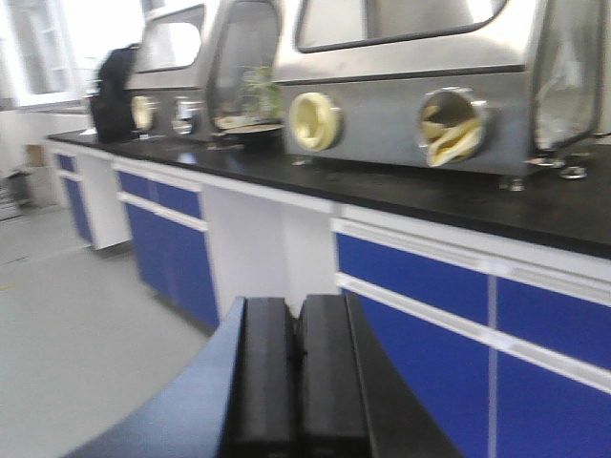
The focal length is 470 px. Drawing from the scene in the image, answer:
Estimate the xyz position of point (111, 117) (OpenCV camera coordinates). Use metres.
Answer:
(-0.867, -0.426, 2.233)

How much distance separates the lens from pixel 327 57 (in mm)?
1151

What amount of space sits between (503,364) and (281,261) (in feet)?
3.66

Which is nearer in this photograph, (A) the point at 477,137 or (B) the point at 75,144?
(A) the point at 477,137

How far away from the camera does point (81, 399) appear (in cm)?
163.3

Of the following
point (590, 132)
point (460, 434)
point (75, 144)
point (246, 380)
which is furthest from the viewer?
point (75, 144)

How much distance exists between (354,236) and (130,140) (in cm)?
156.4

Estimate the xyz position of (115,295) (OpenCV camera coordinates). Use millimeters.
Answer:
(-914, 444, 2406)

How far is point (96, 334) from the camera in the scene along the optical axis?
204.2cm

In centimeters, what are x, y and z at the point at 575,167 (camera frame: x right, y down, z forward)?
(58.7, -8.5, 99.5)

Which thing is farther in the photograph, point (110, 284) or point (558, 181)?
point (110, 284)

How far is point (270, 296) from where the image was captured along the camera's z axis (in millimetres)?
1874

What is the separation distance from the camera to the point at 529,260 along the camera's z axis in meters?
0.75

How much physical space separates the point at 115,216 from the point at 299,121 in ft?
6.43

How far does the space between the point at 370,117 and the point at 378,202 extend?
0.25m

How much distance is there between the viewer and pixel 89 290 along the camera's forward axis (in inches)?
97.91

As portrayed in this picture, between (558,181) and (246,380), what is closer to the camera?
(246,380)

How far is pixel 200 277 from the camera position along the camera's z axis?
70.62 inches

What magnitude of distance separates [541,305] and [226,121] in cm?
141.0

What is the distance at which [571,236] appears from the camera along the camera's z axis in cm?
69.1

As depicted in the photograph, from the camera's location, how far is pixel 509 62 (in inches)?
32.93

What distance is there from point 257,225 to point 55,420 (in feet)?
3.02

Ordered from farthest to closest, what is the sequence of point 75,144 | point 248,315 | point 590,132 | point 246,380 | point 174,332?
1. point 75,144
2. point 174,332
3. point 590,132
4. point 248,315
5. point 246,380
